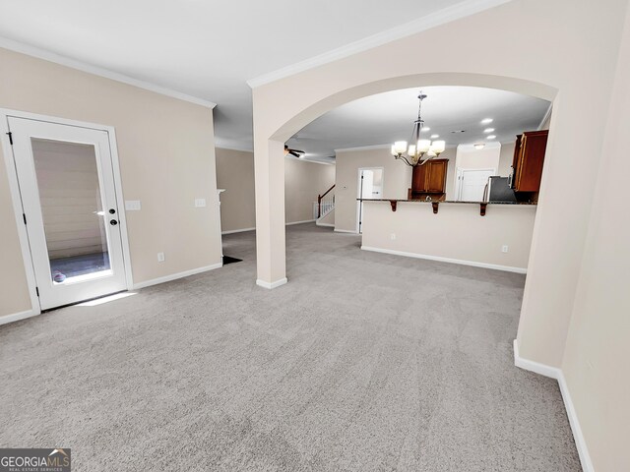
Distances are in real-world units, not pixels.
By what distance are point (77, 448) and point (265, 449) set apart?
3.11 ft

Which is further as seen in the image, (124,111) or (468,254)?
(468,254)

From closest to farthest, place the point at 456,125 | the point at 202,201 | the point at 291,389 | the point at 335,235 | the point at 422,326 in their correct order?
the point at 291,389 → the point at 422,326 → the point at 202,201 → the point at 456,125 → the point at 335,235

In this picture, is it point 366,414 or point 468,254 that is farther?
point 468,254

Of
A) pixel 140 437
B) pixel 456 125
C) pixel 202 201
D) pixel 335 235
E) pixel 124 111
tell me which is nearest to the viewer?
pixel 140 437

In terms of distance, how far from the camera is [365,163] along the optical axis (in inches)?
311

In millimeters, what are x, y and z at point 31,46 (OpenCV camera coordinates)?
(-2741, -1829, 2436)

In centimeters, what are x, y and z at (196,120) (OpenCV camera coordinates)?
(-180, -176, 384)

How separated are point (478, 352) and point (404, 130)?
5.00 m

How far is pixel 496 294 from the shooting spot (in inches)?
130

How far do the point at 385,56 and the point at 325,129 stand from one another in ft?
11.3

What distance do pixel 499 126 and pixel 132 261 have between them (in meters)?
7.06

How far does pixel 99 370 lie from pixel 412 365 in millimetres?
2329

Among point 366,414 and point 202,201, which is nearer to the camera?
point 366,414

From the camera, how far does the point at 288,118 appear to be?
291 centimetres

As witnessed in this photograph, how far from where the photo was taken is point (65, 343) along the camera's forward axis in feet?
7.12

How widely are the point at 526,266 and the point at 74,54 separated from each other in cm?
670

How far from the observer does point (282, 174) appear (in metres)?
3.44

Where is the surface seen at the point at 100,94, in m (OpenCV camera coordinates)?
(-2.50, -1.65, 2.94)

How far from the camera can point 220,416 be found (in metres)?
1.48

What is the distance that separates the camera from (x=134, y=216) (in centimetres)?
333

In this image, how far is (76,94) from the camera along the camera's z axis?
2775mm

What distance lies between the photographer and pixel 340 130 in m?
5.70
